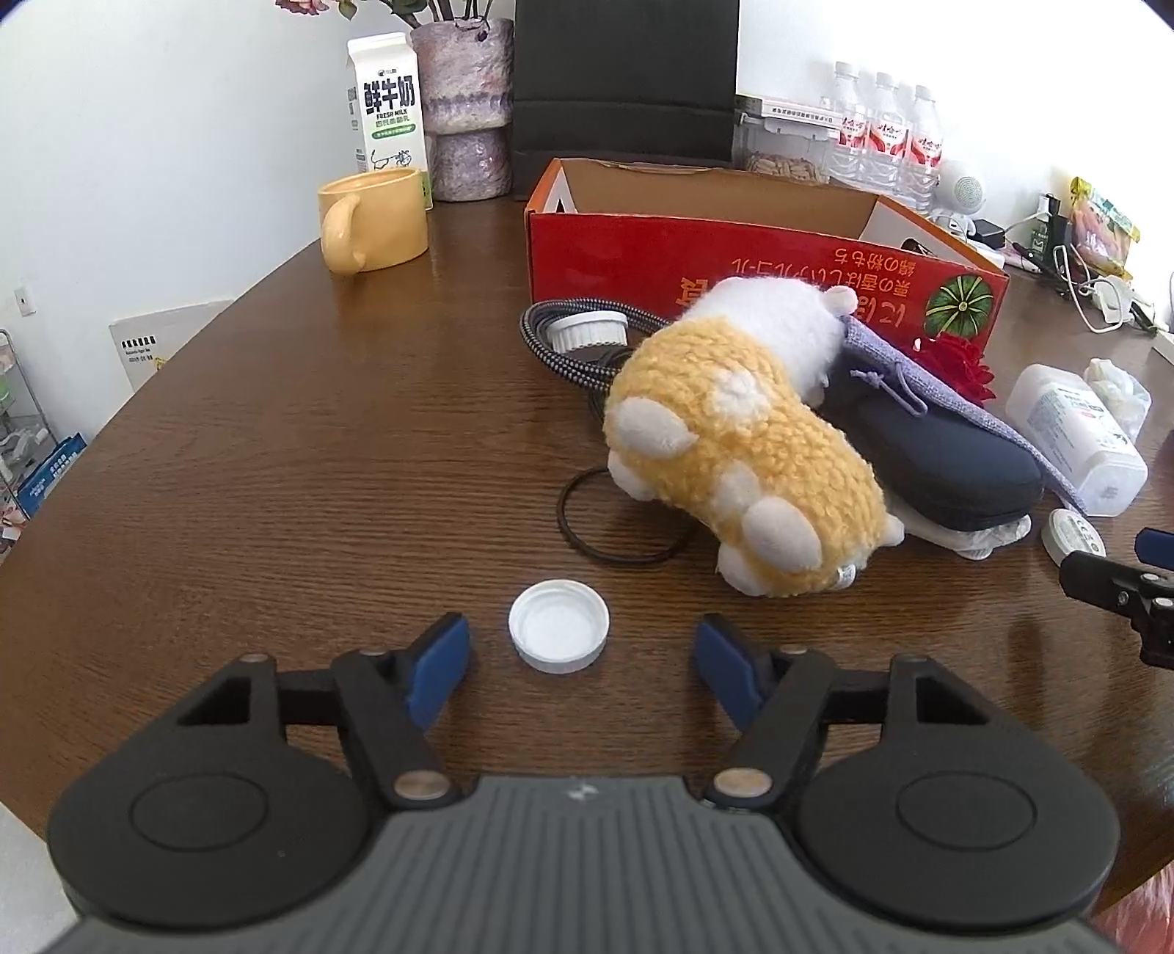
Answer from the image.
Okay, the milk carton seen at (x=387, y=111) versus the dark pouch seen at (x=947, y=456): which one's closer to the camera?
the dark pouch

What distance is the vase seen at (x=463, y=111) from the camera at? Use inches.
20.0 inches

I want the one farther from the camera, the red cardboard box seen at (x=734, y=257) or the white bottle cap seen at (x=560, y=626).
the red cardboard box

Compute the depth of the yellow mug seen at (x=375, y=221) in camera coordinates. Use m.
0.387 meters

